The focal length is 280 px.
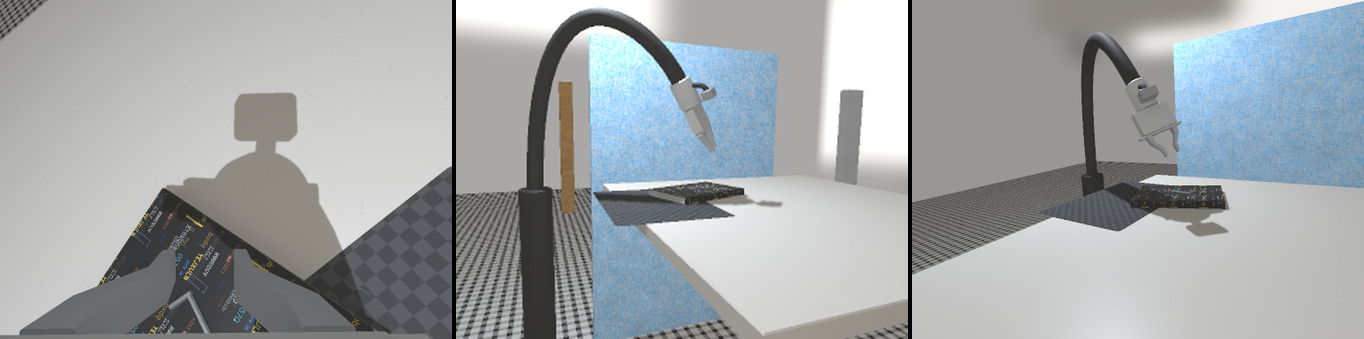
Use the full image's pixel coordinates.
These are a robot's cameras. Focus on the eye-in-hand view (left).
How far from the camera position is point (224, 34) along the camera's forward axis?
1.204ft

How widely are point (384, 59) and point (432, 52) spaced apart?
42 millimetres

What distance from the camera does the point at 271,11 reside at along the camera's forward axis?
1.169 feet

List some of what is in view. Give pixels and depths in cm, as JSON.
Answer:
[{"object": "hex key", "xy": [195, 307], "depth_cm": 24.1}, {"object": "book", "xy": [199, 270], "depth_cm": 25.5}]

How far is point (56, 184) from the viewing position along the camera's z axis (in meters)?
0.37

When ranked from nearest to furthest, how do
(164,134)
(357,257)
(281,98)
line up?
(357,257) < (281,98) < (164,134)

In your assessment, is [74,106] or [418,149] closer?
[418,149]

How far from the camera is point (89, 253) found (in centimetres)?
31.8

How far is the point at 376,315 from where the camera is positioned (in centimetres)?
22.1

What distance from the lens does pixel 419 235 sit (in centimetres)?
23.0

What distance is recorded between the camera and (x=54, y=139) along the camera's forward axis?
0.40 metres

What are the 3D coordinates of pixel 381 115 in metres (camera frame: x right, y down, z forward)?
(0.152, -0.053, 0.272)

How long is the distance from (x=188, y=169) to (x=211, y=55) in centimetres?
15.7

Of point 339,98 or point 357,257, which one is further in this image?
point 339,98

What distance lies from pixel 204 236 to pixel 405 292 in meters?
0.17

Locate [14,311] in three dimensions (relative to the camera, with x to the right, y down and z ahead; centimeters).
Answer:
(-24.5, 16.5, 32.3)

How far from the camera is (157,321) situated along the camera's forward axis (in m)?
0.25

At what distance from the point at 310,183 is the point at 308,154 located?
0.103 ft
